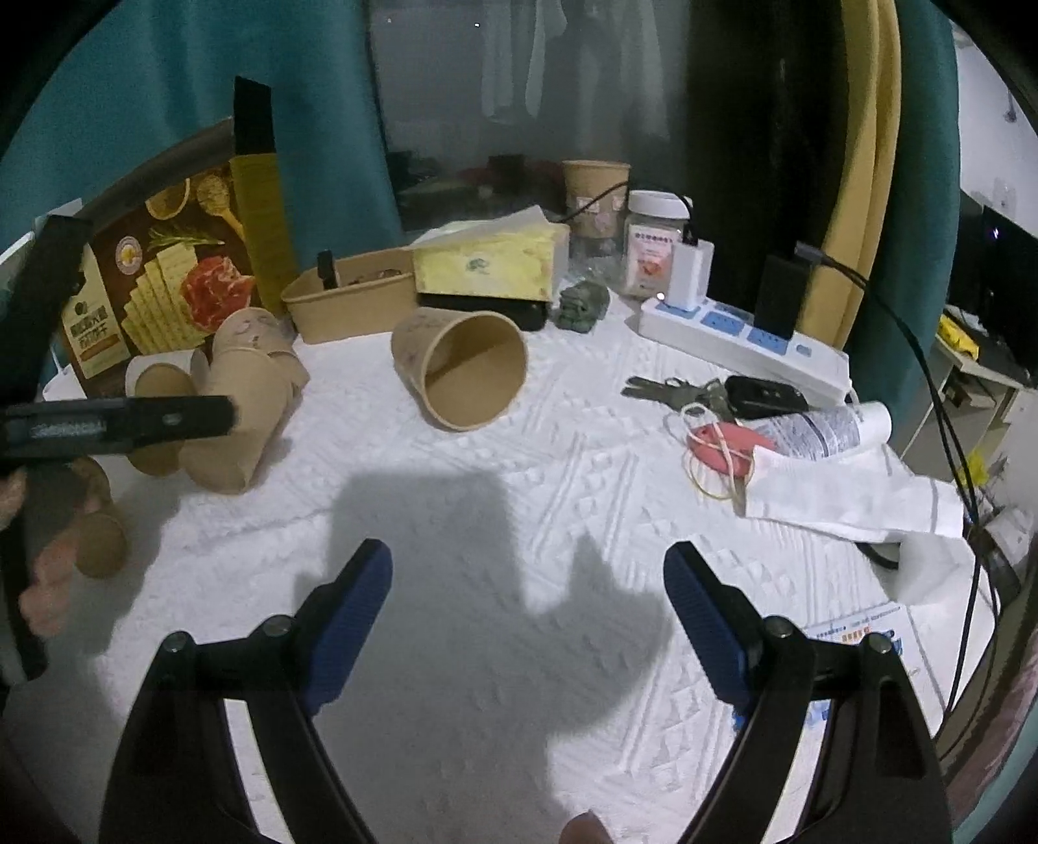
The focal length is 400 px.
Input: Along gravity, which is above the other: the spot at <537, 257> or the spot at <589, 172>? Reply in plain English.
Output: It's the spot at <589, 172>.
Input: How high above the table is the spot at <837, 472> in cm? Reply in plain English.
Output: Its height is 1.7 centimeters.
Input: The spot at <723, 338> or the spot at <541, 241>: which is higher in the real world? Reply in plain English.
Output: The spot at <541, 241> is higher.
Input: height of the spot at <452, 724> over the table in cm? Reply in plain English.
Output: Its height is 0.0 centimeters.
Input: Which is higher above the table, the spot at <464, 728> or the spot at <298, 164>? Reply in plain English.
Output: It's the spot at <298, 164>.
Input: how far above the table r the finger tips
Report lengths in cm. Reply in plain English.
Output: The drop is 5.0 centimeters.
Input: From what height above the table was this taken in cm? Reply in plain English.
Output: The camera is at 16.4 centimeters.
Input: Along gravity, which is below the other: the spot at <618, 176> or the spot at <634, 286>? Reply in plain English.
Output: The spot at <634, 286> is lower.
